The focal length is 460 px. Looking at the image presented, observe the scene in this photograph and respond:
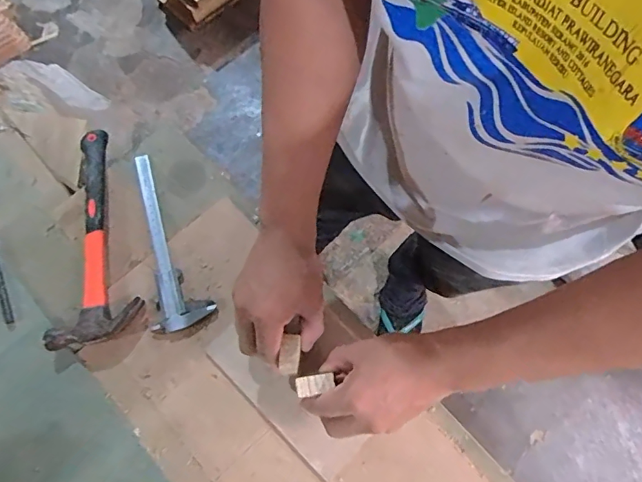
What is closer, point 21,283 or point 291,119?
point 291,119

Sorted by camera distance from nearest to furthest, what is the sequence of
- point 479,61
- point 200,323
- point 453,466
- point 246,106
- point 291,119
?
point 479,61, point 291,119, point 453,466, point 200,323, point 246,106

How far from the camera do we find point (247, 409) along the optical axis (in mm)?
500

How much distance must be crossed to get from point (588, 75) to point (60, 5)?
1.917m

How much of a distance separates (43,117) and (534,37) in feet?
3.908

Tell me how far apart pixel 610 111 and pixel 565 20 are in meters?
0.048

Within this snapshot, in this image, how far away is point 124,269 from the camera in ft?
1.815

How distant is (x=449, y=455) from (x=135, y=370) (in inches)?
13.75

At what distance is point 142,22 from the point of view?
159.8cm

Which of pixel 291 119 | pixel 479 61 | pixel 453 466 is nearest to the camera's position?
pixel 479 61

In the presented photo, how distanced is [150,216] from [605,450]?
1.265m

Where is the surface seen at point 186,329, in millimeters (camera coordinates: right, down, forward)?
(-152, 99, 523)

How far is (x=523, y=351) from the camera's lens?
35.7 cm

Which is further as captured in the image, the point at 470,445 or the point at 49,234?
the point at 49,234

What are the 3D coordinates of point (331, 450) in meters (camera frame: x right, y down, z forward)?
(0.011, 0.215, 0.474)

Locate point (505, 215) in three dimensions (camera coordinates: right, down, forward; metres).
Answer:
(0.170, -0.023, 0.423)

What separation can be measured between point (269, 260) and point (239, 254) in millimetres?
126

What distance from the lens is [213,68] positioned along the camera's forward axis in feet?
5.166

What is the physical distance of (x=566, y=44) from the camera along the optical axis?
0.225m

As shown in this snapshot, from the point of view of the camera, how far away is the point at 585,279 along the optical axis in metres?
0.361

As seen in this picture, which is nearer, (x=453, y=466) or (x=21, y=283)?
(x=453, y=466)

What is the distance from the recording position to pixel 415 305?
1.258 m

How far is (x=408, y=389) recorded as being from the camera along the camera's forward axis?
1.296 feet
